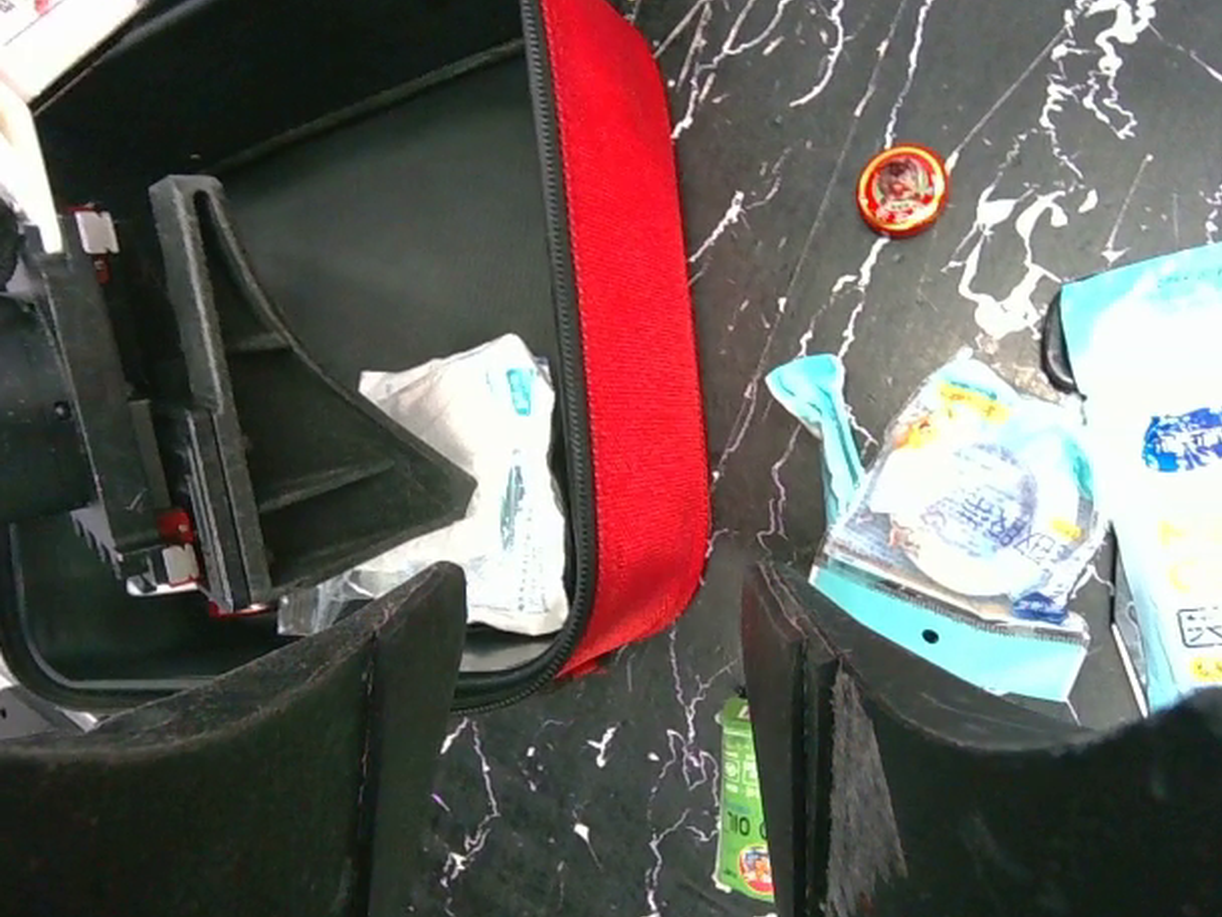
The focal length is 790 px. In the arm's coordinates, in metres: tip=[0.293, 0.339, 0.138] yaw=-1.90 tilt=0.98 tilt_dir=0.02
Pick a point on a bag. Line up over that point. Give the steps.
Bag: pixel (445, 179)
Going straight down, the gripper lands at: (777, 544)
Gap right in the image ~ -0.124 m
Gap up in the image ~ 0.135 m
Image right, in the arm's axes = (cos(yaw), sin(yaw)) = (cos(-1.90), sin(-1.90)) = (-0.323, -0.946)
Image up, in the arm's axes = (-sin(yaw), cos(yaw)) = (0.946, -0.323)
Move = gap right * image right + gap up * image up = -0.124 * (-0.323, -0.946) + 0.135 * (0.946, -0.323) = (0.168, 0.074) m
Target = tip + move = (0.293, 0.339) + (0.168, 0.074) = (0.461, 0.413) m
Distance to move = sqrt(0.168**2 + 0.074**2) = 0.184 m
Lined up to begin with (within 0.02 m)? 0.184 >= 0.02, so no
